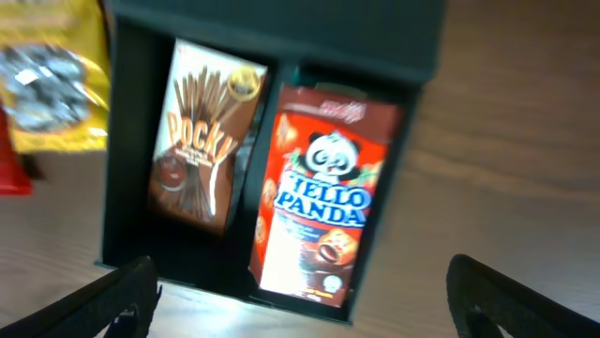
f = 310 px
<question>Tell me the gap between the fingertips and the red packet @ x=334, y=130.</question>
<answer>10.8 centimeters.</answer>
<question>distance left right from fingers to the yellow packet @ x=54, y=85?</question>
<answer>20.5 centimeters left.</answer>
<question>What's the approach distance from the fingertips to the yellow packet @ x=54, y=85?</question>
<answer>18.5 centimeters.</answer>
